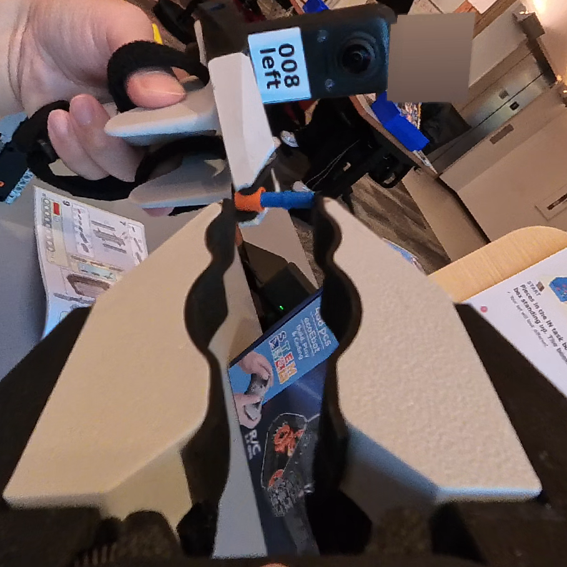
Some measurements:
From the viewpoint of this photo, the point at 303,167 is 3.405 m away.
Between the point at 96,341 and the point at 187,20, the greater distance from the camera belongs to the point at 187,20.
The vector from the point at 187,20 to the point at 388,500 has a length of 3.682 m.
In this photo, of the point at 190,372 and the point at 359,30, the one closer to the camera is the point at 190,372.
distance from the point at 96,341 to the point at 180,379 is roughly 0.018 m
